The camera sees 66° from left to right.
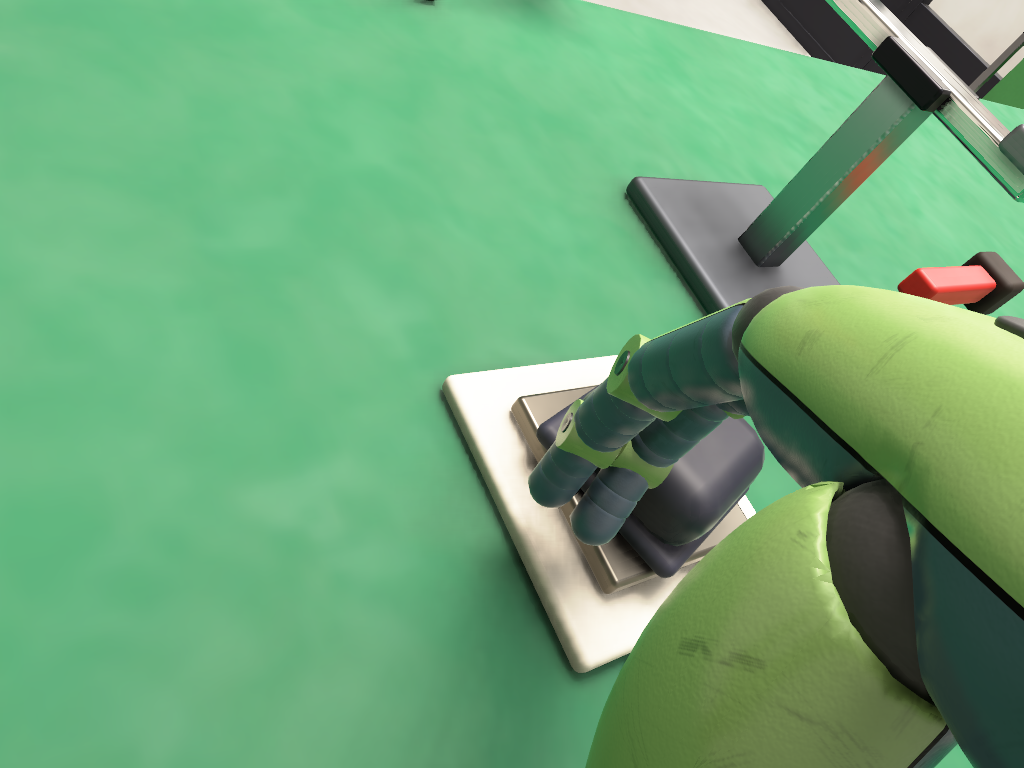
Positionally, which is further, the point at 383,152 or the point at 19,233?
the point at 383,152

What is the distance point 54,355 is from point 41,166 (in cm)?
7.5

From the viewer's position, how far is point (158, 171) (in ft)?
0.883

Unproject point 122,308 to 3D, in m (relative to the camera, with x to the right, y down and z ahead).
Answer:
(-0.115, -0.022, 0.231)

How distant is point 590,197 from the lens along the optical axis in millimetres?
387

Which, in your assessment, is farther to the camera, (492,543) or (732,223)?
(732,223)

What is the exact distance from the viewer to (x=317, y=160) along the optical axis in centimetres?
31.0

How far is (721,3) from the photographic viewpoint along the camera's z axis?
3548mm

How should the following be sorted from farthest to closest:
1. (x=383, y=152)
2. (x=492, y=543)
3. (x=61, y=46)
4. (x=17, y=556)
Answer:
(x=383, y=152), (x=61, y=46), (x=492, y=543), (x=17, y=556)

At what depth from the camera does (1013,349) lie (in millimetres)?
79

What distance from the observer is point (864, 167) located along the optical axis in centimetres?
35.5

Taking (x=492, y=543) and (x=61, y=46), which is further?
(x=61, y=46)

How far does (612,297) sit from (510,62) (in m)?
0.170

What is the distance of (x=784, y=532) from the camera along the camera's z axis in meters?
0.080

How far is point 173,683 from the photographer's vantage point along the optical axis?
0.180 metres

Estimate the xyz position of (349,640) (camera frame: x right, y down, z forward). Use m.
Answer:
(-0.042, 0.067, 0.204)

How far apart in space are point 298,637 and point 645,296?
223 millimetres

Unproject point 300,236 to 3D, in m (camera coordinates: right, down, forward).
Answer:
(-0.076, -0.053, 0.282)

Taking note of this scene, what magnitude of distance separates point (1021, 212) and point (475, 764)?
0.735 metres

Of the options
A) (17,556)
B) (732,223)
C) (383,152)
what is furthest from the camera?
(732,223)

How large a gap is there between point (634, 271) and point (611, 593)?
0.574ft

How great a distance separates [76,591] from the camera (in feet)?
0.597

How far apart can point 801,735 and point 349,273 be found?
0.236 metres
